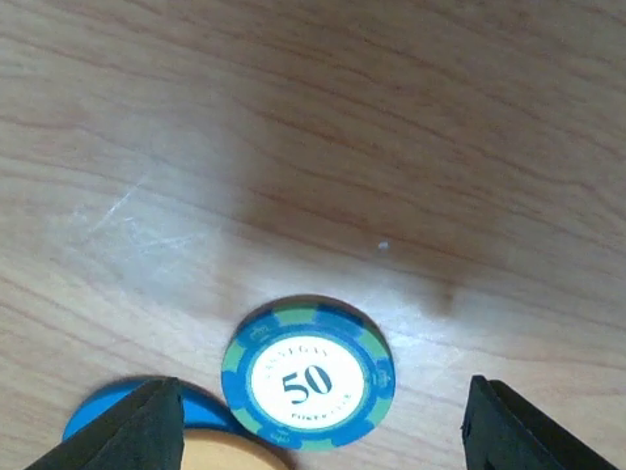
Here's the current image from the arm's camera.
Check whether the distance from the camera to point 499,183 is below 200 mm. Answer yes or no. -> yes
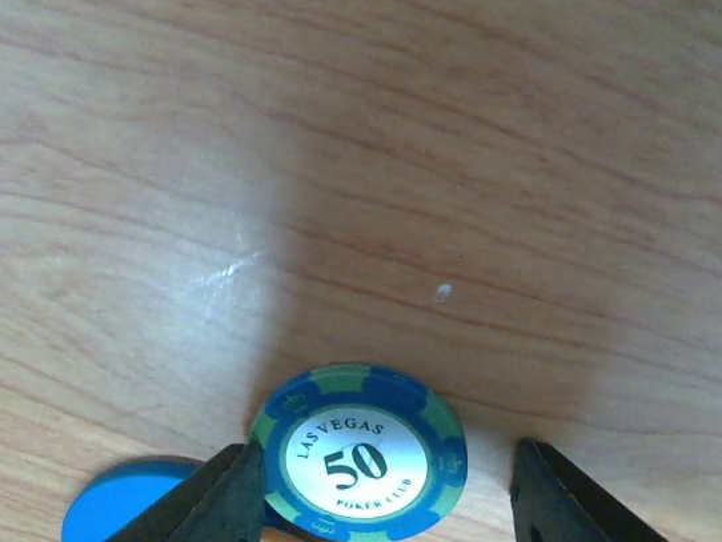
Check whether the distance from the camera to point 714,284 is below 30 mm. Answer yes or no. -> no
